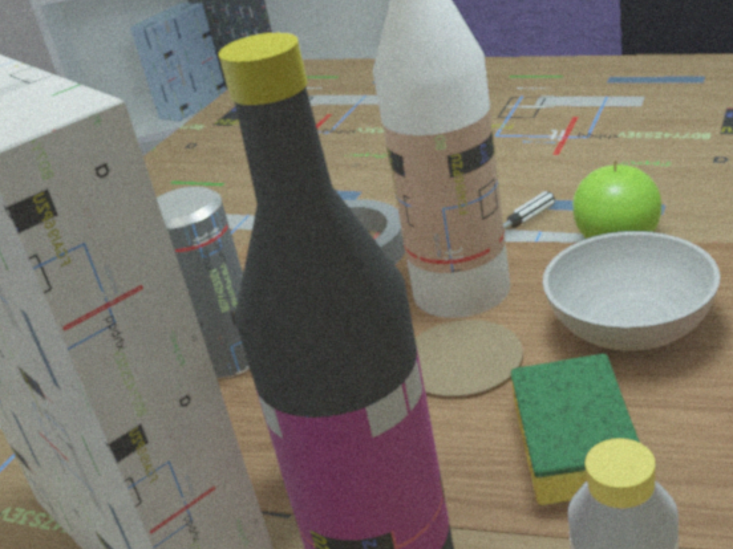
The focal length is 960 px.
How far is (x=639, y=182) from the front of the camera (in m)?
0.723

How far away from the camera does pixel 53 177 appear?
0.352 m

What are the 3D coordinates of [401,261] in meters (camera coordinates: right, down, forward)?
(0.029, -0.010, 0.800)

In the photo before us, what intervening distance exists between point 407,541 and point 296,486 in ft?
0.199

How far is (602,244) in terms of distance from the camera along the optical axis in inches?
27.53

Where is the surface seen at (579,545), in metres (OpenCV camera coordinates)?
(0.096, 0.123, 0.430)

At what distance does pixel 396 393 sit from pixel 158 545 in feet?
0.416

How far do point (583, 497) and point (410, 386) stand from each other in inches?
3.69

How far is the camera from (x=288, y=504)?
0.584 m

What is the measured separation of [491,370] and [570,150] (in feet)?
1.146

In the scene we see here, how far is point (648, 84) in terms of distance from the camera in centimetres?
102.7

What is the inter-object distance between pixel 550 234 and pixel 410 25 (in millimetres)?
254

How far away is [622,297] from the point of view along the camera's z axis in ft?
2.275

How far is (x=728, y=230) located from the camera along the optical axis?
2.476 ft

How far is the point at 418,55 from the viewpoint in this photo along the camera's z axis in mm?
618

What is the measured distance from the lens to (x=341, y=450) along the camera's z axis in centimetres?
42.2

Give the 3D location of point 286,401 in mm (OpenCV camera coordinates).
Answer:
(-34, 54, 414)
